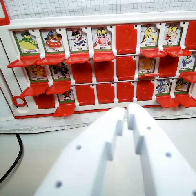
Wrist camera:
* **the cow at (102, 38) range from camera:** 18.5 cm.
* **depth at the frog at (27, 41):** 18.4 cm.
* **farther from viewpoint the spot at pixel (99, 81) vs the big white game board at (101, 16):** The spot at pixel (99, 81).
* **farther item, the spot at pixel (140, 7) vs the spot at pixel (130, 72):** The spot at pixel (130, 72).
